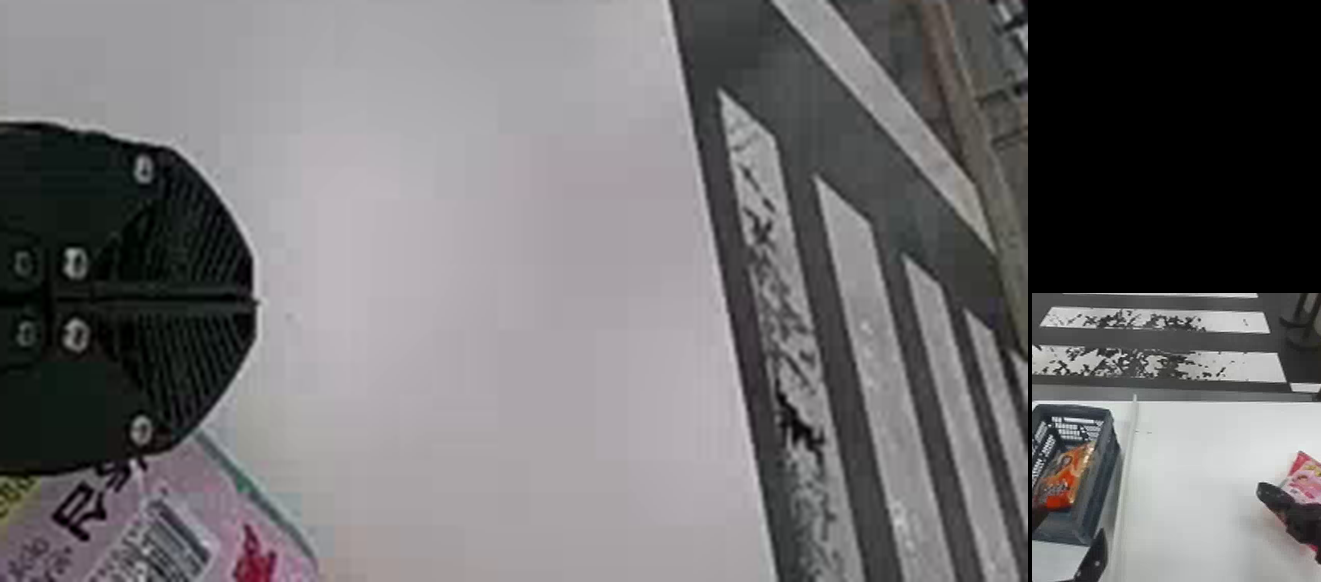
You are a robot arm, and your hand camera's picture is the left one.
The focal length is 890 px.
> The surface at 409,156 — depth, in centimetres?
I'd say 35.9 centimetres.
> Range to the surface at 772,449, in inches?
The depth is 90.5 inches.
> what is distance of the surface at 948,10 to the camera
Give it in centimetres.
That's 678.6 centimetres.
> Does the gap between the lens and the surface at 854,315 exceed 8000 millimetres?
No
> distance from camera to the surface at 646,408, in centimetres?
About 43.2 centimetres from the camera.
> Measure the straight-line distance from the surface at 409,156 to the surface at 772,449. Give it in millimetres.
Just about 2121 millimetres.
